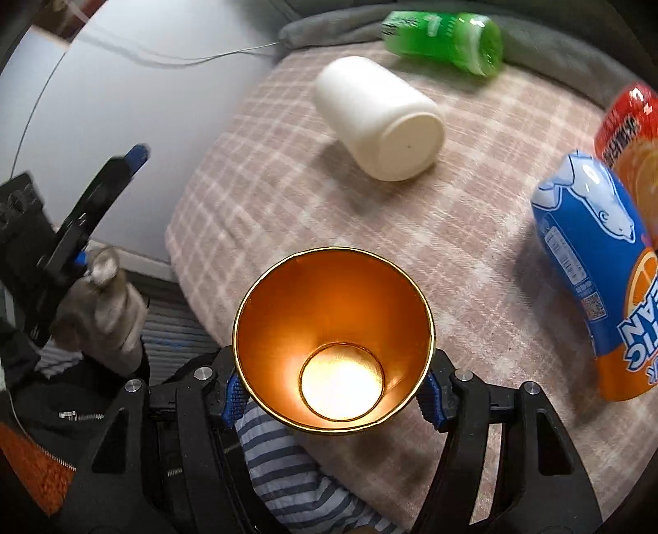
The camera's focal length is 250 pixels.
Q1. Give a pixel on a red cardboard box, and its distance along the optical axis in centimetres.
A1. I can't tell, because I don't see any red cardboard box.

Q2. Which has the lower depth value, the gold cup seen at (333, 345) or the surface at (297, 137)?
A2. The gold cup seen at (333, 345) is nearer.

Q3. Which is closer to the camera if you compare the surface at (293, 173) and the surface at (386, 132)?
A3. The surface at (386, 132) is nearer.

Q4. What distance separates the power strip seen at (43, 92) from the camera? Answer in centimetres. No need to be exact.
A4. The camera can't see the power strip from here.

